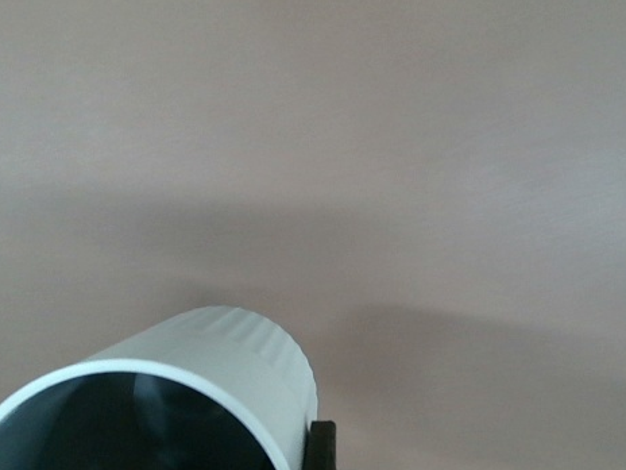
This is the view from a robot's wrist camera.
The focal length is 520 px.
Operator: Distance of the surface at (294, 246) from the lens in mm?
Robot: 304 mm.
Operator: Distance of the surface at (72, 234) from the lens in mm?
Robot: 325 mm.
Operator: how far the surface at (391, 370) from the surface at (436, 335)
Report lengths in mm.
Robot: 33 mm.
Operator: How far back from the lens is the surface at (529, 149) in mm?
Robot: 278 mm.
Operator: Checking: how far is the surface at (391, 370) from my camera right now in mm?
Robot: 299 mm.
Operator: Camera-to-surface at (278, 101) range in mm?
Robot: 301 mm.
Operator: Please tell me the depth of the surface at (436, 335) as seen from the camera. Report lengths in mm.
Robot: 293 mm.
